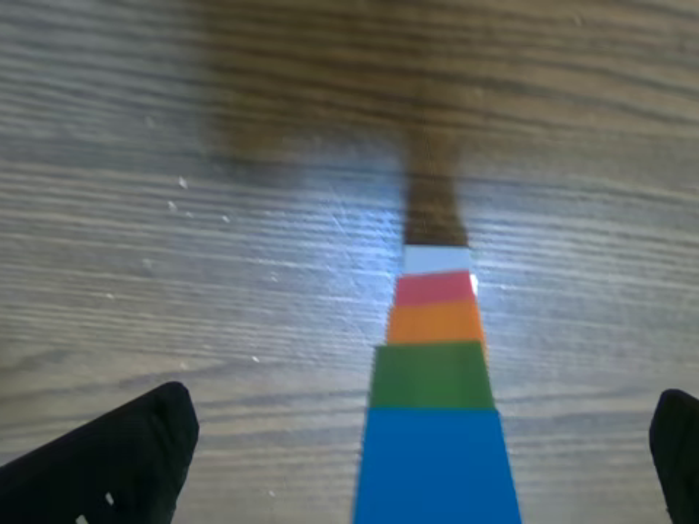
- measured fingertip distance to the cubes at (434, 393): 0.5 centimetres.
